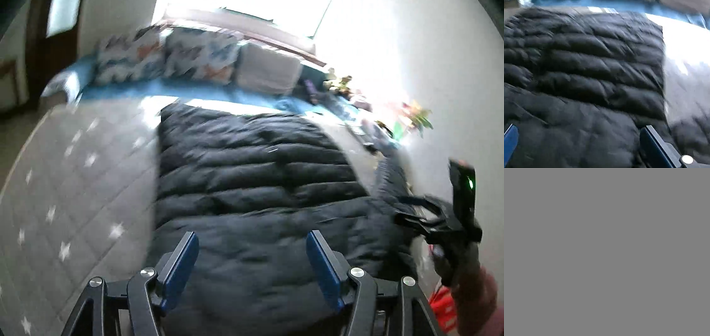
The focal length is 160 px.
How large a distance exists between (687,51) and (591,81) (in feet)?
0.800

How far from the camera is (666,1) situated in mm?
1179

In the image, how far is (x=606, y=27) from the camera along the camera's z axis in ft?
0.901

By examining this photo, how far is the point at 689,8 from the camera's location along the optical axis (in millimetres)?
1136

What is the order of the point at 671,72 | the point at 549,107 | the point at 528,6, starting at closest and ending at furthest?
the point at 549,107, the point at 671,72, the point at 528,6

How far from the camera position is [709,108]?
226 millimetres

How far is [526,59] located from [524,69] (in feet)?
0.068

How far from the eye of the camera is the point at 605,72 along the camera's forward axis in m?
0.221

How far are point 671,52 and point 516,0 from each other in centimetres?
123.1

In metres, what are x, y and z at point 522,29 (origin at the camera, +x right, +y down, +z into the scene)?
(-0.182, -0.122, 0.295)

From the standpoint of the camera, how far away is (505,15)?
0.425 m

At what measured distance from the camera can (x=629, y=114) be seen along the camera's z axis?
19.3 cm

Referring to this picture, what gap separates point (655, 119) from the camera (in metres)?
0.190

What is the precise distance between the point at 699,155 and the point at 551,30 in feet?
1.054

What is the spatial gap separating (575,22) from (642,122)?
0.224m

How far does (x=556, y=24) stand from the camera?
0.959 feet

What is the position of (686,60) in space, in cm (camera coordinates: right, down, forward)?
(17.0, -4.7, 29.8)

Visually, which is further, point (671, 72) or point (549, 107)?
point (671, 72)

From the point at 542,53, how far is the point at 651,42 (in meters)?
0.188

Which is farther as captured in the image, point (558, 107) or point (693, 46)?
point (693, 46)

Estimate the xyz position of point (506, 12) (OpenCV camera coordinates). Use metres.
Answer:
(-0.358, -0.264, 0.442)

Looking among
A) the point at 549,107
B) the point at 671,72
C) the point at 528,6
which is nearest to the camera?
the point at 549,107
